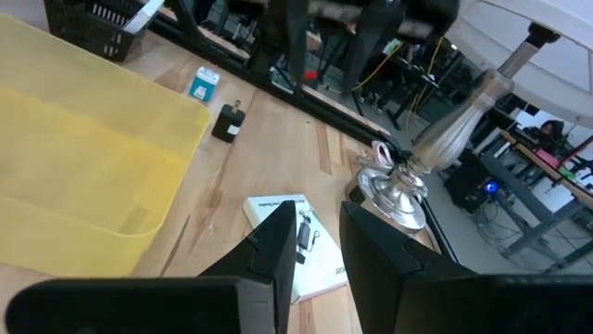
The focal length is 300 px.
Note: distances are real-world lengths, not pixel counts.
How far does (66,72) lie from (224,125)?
0.17m

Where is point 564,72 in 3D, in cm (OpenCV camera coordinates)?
(34.5, -11.9, 38.3)

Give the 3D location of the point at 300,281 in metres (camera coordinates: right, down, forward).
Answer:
(0.005, 0.104, 0.272)

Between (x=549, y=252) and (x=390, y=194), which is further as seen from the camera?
(x=549, y=252)

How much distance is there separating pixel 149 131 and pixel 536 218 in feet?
11.38

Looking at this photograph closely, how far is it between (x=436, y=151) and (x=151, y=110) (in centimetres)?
35.1

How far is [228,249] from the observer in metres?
0.28

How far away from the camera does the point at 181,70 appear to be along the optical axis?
0.51 metres

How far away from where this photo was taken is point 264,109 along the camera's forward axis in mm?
558

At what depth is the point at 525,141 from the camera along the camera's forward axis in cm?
316.8

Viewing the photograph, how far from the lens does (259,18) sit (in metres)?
0.27

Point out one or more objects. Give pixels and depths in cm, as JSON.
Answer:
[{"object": "card", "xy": [319, 258], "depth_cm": 30.5}]

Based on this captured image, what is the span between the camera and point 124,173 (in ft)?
0.94

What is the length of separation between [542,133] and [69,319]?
4.41 meters

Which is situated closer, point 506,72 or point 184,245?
point 184,245

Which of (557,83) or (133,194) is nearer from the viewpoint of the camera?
(133,194)

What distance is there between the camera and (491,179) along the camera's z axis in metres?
3.08

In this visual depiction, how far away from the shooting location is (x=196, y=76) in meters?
0.45
